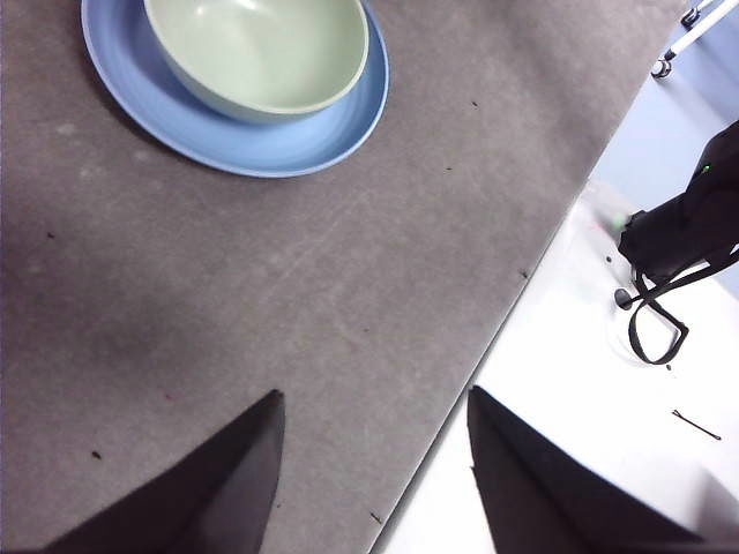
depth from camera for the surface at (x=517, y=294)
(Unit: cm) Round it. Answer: 42 centimetres
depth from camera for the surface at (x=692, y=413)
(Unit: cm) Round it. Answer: 46 centimetres
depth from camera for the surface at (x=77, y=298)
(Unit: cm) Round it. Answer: 29 centimetres
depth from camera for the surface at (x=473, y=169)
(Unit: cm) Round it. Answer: 45 centimetres
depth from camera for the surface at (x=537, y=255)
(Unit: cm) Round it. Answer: 44 centimetres
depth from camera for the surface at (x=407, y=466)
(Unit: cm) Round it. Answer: 33 centimetres
